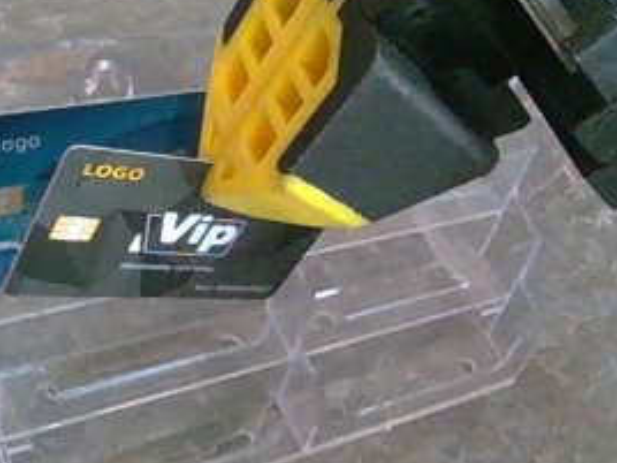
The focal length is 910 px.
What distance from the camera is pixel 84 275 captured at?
23.6 centimetres

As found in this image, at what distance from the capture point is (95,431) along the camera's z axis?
0.931 feet

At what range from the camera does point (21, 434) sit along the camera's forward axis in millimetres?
275

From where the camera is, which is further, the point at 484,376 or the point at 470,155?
the point at 484,376

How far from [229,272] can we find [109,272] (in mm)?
37

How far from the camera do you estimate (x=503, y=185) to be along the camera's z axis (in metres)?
0.420

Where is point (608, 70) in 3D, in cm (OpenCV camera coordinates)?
(5.3, -2.8, 16.3)

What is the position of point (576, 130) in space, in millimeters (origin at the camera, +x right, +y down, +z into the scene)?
(51, -19, 175)

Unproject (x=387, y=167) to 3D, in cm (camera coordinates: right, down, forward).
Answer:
(1.8, -1.4, 20.6)

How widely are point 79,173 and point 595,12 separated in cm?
11.9

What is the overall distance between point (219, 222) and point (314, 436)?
101 mm

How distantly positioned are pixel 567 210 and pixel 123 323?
0.227 meters

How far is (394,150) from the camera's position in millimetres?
201

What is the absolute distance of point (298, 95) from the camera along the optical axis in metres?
0.203

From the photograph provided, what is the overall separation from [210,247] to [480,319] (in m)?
0.155

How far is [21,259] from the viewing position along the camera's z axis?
0.223 metres

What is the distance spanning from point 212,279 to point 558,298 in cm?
18.7

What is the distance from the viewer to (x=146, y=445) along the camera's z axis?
28.7cm

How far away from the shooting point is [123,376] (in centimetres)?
29.7
